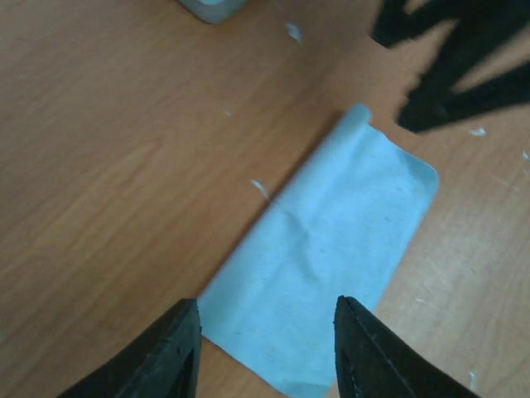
Query: The folded pale blue cloth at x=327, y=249 closer than 100 mm to the fingertips? True or false?
Result: true
